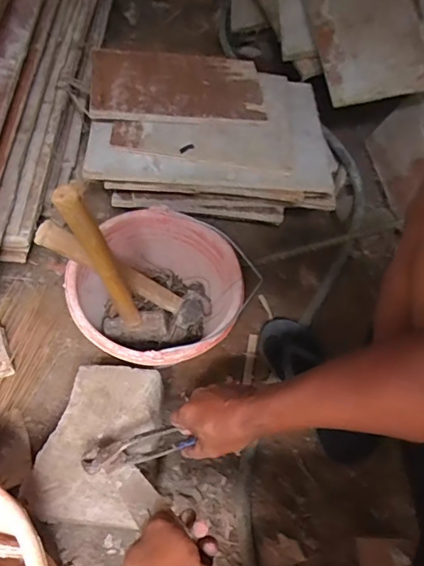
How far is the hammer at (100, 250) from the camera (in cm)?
63.5
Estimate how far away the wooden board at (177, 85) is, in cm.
87.1
